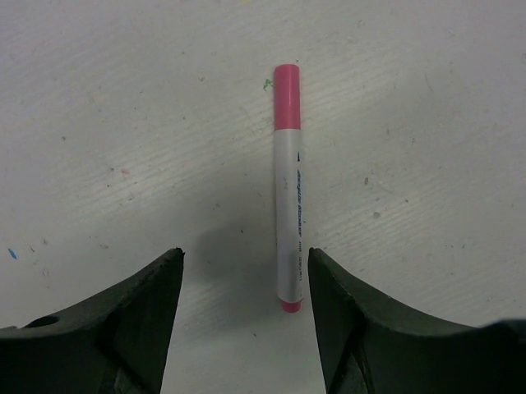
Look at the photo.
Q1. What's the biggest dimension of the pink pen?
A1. 12 cm

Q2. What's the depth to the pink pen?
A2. 16 cm

